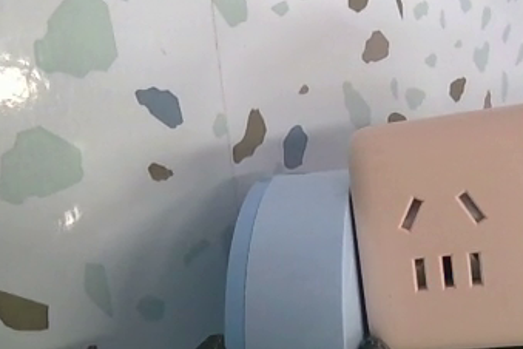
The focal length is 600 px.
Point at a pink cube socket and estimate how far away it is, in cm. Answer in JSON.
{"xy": [475, 224], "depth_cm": 13.6}
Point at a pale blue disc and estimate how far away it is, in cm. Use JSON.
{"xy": [289, 286], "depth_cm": 13.4}
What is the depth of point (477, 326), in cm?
13.9
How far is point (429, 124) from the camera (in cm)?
13.9
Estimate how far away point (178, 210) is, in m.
0.172
